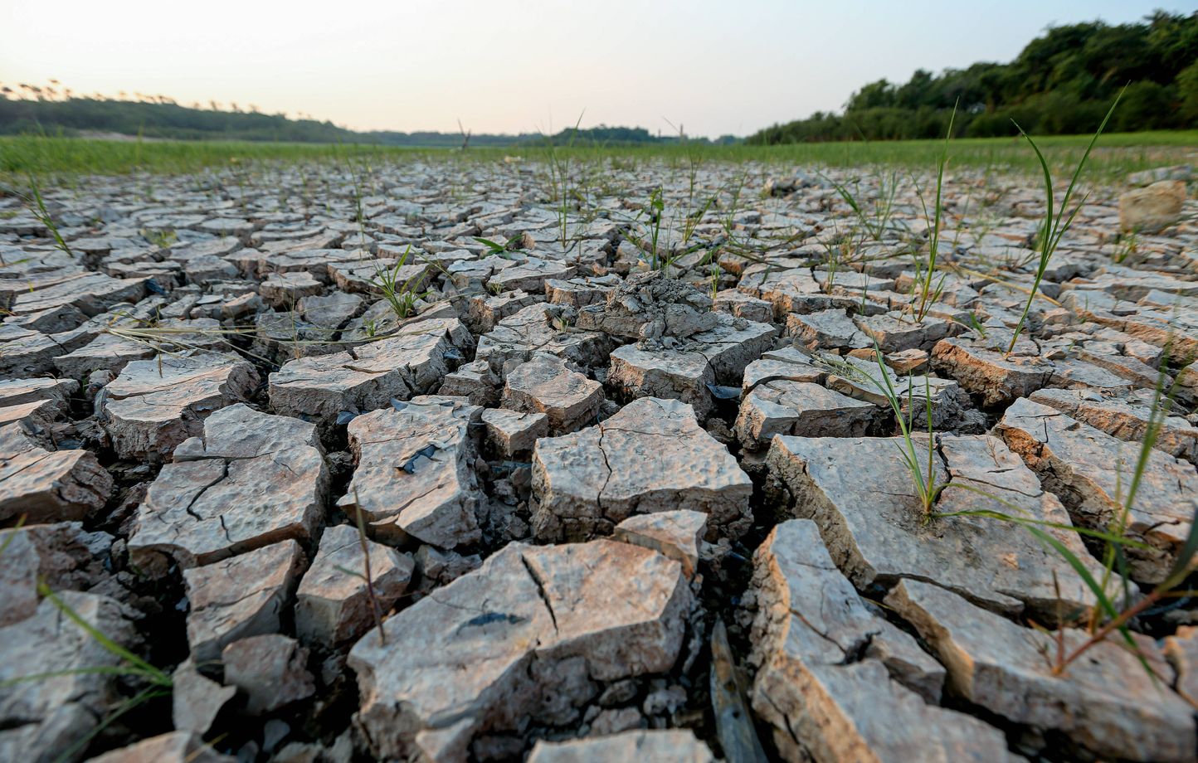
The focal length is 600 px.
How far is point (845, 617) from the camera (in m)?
0.340
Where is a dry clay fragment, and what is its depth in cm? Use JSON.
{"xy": [937, 545], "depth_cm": 39.1}
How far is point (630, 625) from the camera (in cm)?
33.3
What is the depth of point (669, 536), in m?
0.380
